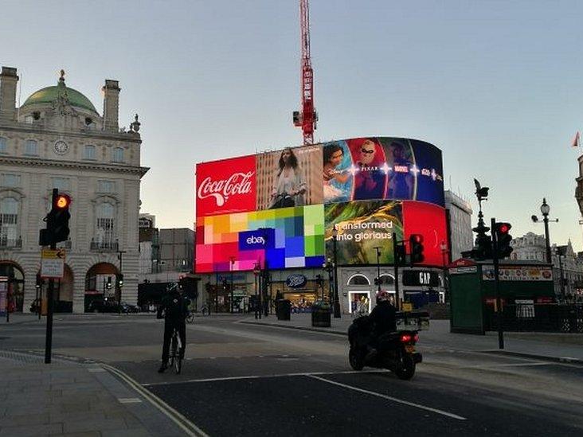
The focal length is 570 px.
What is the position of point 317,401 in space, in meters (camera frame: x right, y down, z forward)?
(0.37, 2.62, 8.18)

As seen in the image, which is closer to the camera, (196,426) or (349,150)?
(196,426)

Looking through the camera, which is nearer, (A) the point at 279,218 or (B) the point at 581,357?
(B) the point at 581,357

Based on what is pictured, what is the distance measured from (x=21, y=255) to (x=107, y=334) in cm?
4837

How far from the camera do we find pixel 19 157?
67.3 m

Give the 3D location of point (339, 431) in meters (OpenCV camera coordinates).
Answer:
(0.54, 2.39, 6.44)

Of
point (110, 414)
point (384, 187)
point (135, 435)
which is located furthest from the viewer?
point (384, 187)

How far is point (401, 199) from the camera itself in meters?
68.9

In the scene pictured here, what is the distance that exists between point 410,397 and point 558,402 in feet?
7.00

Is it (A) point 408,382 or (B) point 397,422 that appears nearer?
(B) point 397,422

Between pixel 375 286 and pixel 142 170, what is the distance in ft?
108

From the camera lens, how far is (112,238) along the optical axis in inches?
2774

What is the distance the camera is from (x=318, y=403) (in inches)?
317

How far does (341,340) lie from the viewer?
22008 mm

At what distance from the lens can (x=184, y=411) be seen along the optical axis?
24.1 feet

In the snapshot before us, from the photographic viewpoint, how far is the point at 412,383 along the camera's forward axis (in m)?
10.0

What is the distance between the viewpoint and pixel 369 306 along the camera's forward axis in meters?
66.4

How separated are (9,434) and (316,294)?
65.9 metres

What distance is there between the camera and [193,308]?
249ft

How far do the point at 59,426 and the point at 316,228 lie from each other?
64.8m

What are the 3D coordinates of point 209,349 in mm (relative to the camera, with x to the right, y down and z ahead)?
(-2417, 3864, 16770)

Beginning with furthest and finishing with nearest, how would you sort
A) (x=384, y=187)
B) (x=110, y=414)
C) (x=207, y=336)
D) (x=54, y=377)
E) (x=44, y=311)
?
(x=384, y=187)
(x=44, y=311)
(x=207, y=336)
(x=54, y=377)
(x=110, y=414)

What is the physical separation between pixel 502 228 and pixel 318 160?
2186 inches
